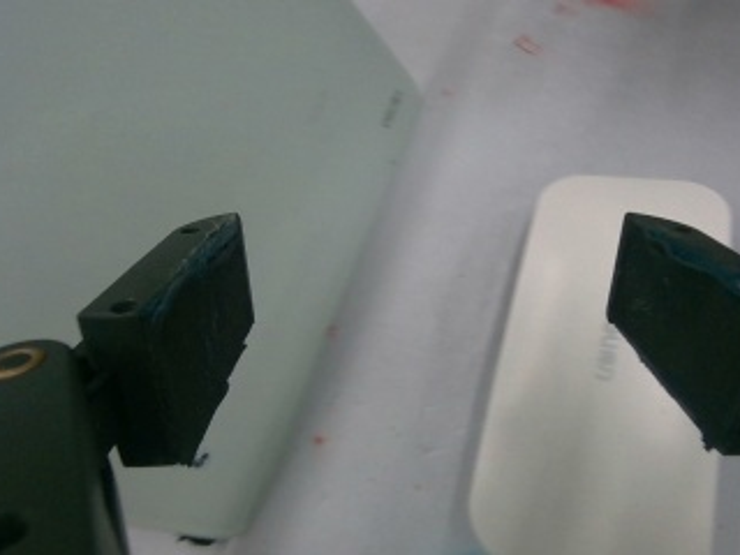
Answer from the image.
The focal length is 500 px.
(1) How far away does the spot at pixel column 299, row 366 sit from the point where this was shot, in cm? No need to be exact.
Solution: Around 20 cm.
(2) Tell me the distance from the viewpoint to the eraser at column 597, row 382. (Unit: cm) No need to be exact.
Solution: Around 16 cm.
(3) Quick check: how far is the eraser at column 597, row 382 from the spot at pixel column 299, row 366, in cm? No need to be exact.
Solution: Around 11 cm.
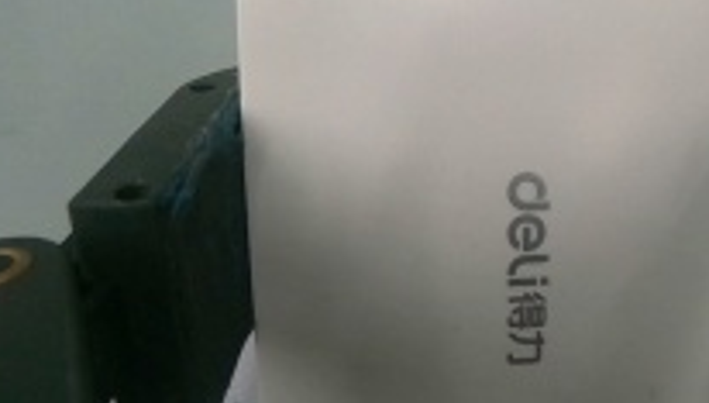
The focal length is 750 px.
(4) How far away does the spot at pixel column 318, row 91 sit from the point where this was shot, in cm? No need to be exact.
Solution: Around 8 cm.
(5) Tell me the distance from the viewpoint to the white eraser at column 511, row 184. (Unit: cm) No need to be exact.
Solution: Around 8 cm.
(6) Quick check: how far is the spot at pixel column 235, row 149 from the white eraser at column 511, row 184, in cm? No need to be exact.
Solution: Around 3 cm.
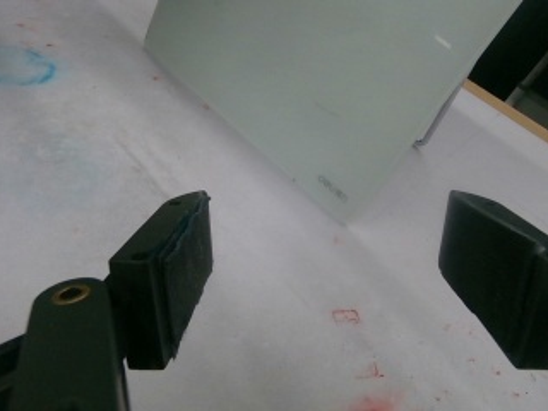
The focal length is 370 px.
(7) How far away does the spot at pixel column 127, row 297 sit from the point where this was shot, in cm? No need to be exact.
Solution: Around 7 cm.
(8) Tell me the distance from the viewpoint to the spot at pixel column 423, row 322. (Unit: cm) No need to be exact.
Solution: Around 19 cm.
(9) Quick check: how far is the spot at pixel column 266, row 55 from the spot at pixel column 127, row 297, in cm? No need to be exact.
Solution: Around 19 cm.
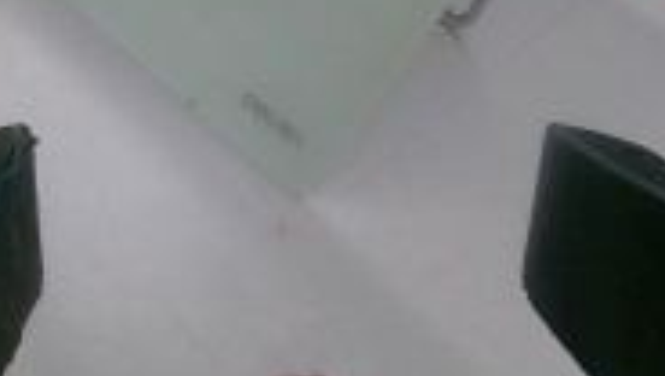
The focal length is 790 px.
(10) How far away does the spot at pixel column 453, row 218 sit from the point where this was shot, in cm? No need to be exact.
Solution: Around 24 cm.
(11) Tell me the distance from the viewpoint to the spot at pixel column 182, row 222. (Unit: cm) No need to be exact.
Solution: Around 20 cm.
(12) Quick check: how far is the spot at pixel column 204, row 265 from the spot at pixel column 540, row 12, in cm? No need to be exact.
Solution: Around 22 cm.
